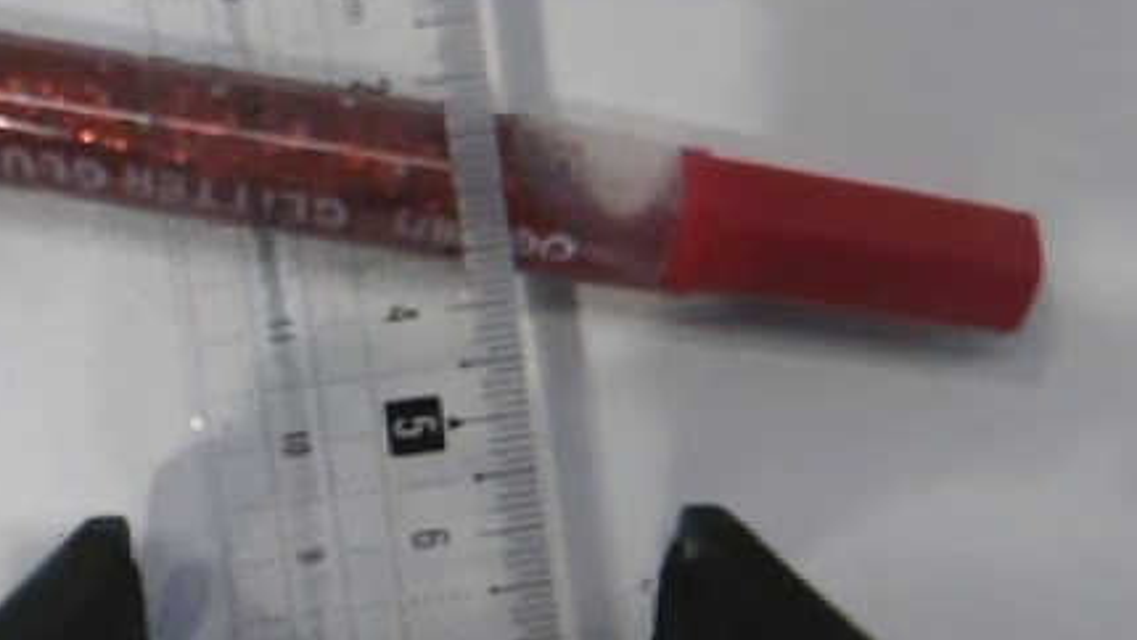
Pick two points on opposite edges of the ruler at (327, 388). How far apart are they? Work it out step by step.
Real size ≈ 3.1 cm
Edges: (195, 402), (527, 367)
Size in pixels = √((527 − 195)² + (402 − 367)²) = 334 px
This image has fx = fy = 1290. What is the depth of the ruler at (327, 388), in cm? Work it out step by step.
Distance from the camera = focal length × real size / size in pixels = 1290 × 3.1 / 334 = 12.0 cm
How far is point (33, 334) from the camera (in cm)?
12.8
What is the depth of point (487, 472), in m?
0.117
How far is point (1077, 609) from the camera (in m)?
0.127
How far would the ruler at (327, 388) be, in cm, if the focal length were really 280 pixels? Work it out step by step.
Distance from the camera = focal length × real size / size in pixels = 280 × 3.1 / 334 = 2.6 cm
